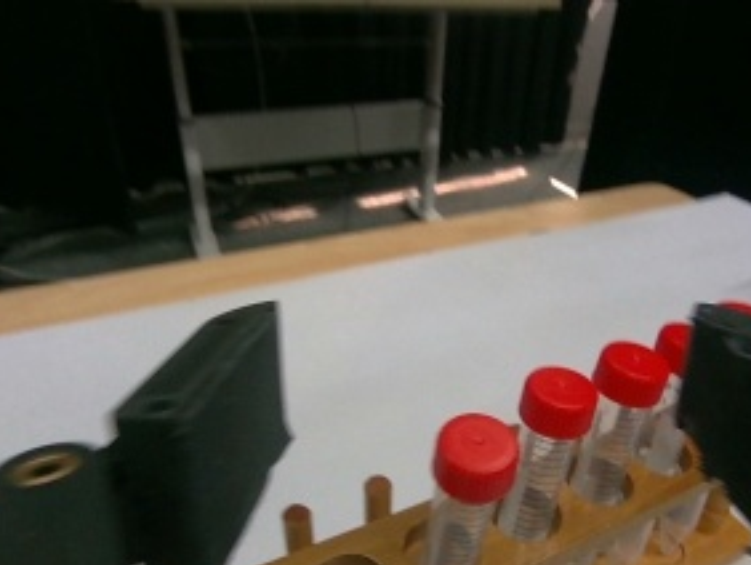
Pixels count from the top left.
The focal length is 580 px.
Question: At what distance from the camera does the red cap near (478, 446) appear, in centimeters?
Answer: The estimated depth of the red cap near (478, 446) from the camera is 13.5 cm.

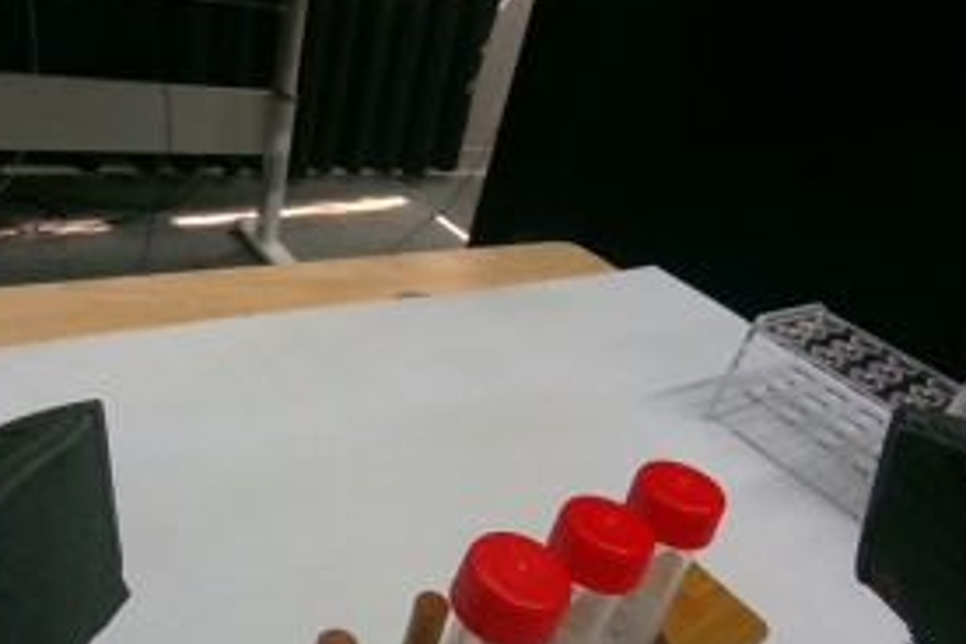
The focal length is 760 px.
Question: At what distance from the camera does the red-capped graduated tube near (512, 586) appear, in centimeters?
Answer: The estimated depth of the red-capped graduated tube near (512, 586) from the camera is 13.5 cm.

